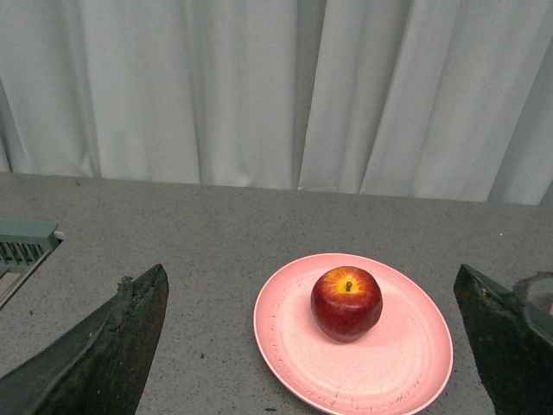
the apple at (347, 302) width, estimated ... 79 millimetres
the apple at (347, 302) distance to camera ... 366 millimetres
